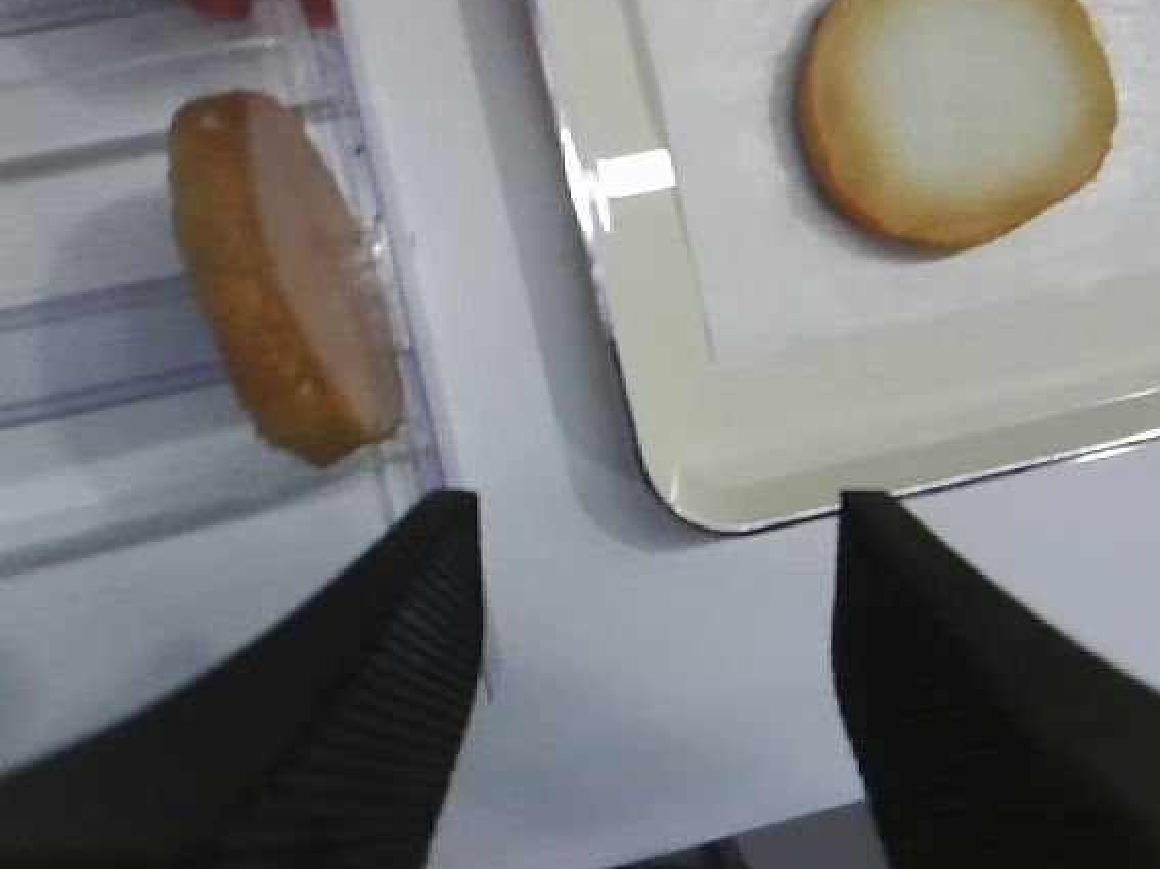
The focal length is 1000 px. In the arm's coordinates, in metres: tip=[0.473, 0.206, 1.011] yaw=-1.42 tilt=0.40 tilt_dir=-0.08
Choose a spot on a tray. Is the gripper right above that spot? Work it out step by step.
Tray: at (802, 362)
Where the gripper would land: (594, 430)
Gap right in the picture ≈ 0.067 m
Gap up in the picture ≈ 0.020 m
Picture right, in the arm's axes = (cos(yaw), sin(yaw)) = (cos(-1.42), sin(-1.42)) = (0.150, -0.989)
Picture up, in the arm's axes = (-sin(yaw), cos(yaw)) = (0.989, 0.150)
Move = gap right × picture right + gap up × picture up = 0.067 × (0.150, -0.989) + 0.020 × (0.989, 0.150) = (0.030, -0.063) m
New position = tip + move = (0.473, 0.206) + (0.030, -0.063) = (0.503, 0.143) m
Distance to move = √(0.030² + (-0.063)²) = 0.070 m
Lined up (within 0.02 m)? 0.070 ≥ 0.02, so no
